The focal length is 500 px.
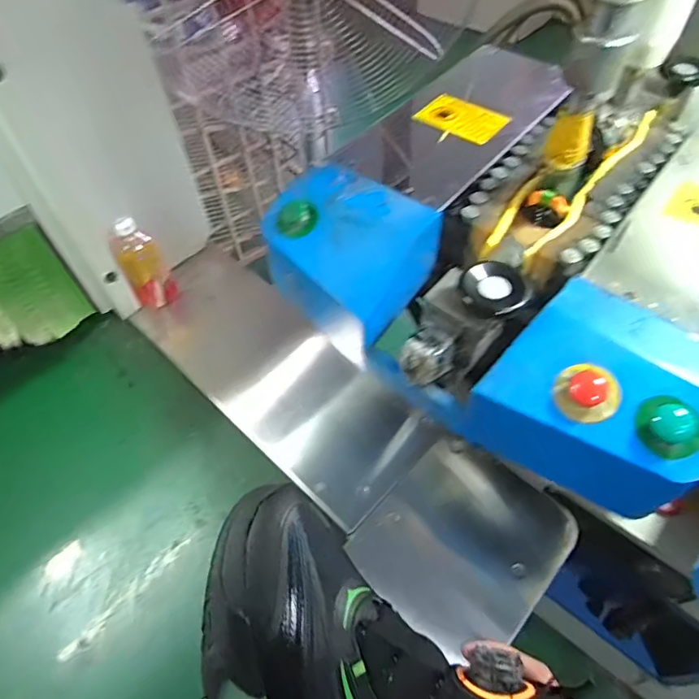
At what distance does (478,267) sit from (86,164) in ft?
2.021

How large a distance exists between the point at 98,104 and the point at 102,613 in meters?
0.712

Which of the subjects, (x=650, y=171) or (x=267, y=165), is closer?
(x=650, y=171)

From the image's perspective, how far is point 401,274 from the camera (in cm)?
62.4

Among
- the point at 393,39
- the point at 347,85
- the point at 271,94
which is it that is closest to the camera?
the point at 393,39

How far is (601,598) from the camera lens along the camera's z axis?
1.099 meters

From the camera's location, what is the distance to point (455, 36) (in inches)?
45.95

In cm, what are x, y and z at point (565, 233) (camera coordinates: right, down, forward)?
(25.1, -13.5, 58.7)

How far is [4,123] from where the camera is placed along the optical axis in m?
0.649

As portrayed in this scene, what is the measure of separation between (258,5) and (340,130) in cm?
34.4

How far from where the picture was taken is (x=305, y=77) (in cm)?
121.8

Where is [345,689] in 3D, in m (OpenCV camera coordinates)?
(-0.002, 0.180, 0.267)

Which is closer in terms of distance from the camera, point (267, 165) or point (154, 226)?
point (154, 226)

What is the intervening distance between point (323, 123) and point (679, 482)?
3.793 ft

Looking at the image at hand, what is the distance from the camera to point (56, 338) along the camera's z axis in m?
0.894

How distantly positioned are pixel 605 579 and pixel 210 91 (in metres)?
1.462

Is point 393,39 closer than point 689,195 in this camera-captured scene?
No

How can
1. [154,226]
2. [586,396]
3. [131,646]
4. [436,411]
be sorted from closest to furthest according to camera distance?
[586,396] → [436,411] → [131,646] → [154,226]

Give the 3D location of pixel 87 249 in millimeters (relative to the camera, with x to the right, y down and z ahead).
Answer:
(-429, -163, 826)

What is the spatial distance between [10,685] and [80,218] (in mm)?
642

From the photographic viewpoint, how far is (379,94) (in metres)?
1.180

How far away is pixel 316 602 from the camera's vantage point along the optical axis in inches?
11.04

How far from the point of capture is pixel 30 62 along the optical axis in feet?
2.102
